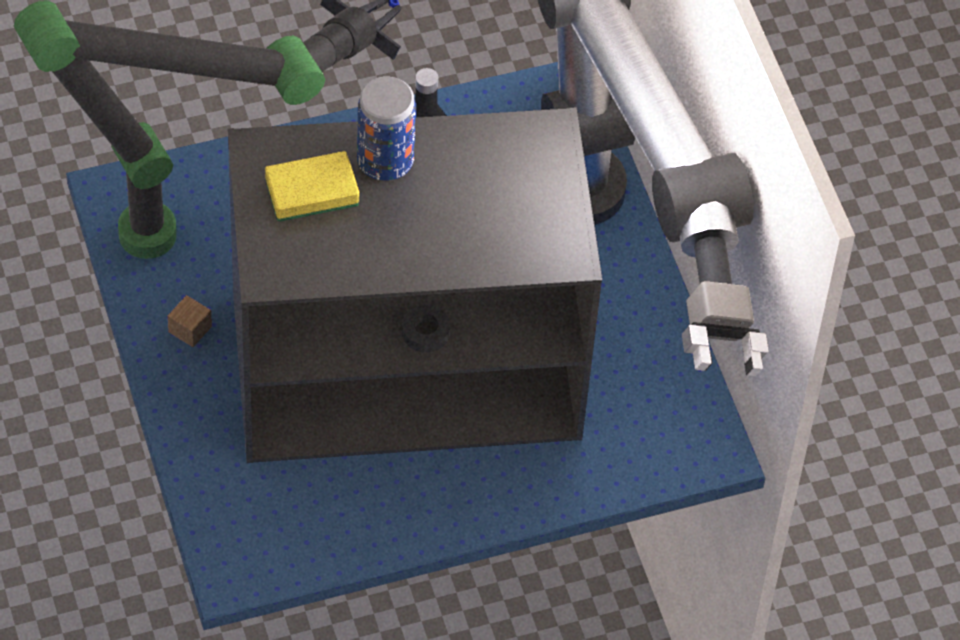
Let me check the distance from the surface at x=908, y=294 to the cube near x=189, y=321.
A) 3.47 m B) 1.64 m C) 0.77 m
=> B
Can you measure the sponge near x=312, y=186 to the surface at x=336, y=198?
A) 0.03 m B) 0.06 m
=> A
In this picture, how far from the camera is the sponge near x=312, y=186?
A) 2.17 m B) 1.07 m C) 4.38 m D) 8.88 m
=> C
